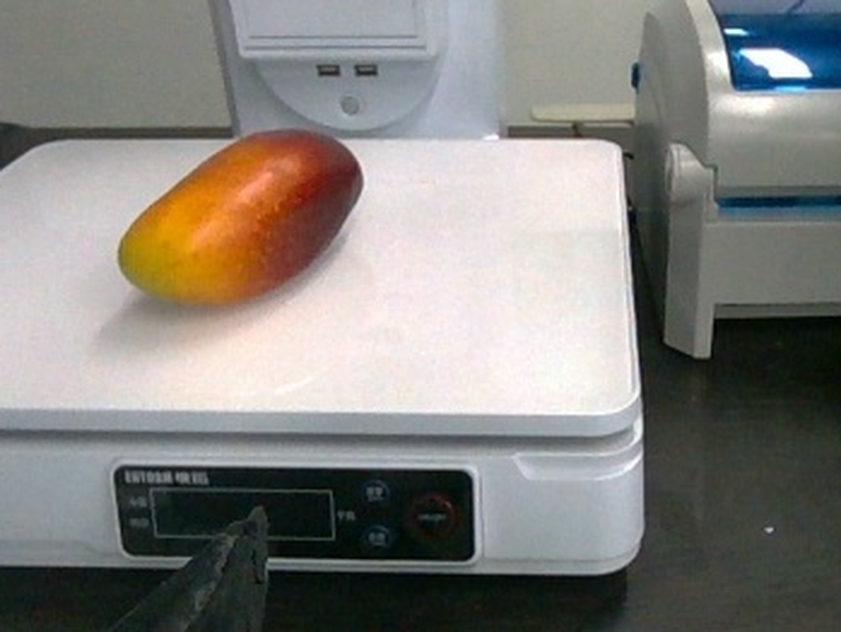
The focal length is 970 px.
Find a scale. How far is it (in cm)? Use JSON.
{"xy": [10, 445], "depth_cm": 35.4}
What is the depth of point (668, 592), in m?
0.390
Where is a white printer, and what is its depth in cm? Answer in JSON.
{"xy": [820, 124], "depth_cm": 47.3}
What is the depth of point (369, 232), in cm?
47.4
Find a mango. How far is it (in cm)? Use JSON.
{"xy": [259, 211], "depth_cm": 38.9}
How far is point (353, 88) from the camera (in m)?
0.633
